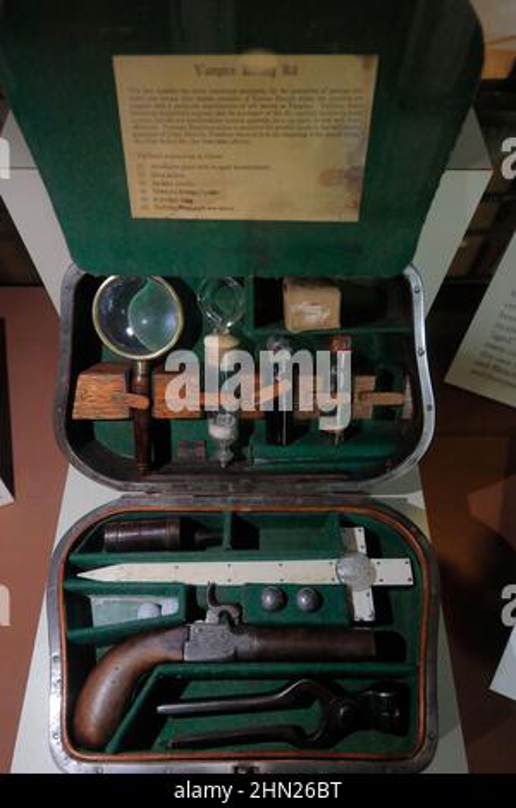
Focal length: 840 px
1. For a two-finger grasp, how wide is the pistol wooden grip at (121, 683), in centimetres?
3.3
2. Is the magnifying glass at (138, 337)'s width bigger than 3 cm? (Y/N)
Y
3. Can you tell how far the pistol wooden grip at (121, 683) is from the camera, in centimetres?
63.5
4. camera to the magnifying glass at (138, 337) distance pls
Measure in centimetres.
68.0
